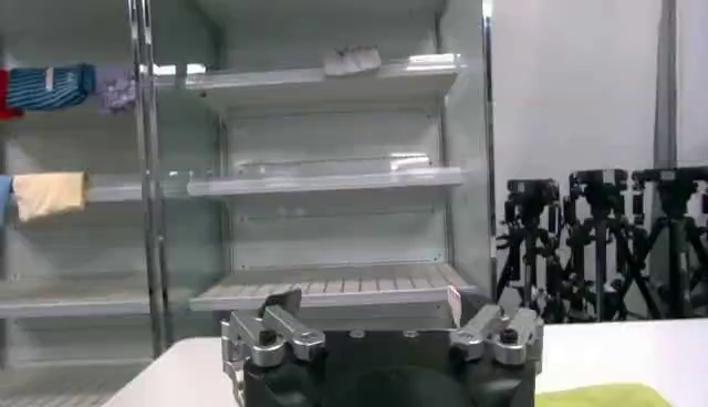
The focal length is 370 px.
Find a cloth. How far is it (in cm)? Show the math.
Pixel: (50, 194)
Opposite edges: (47, 174), (55, 213)
Span in the image = √((55 - 47)² + (213 - 174)²) = 40 px
Real span ≈ 12.9 cm
Depth = focal length × real span / span in the image = 370 × 12.9 / 40 = 119.3 cm
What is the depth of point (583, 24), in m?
1.677
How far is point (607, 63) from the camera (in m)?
1.687
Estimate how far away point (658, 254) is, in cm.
142.1
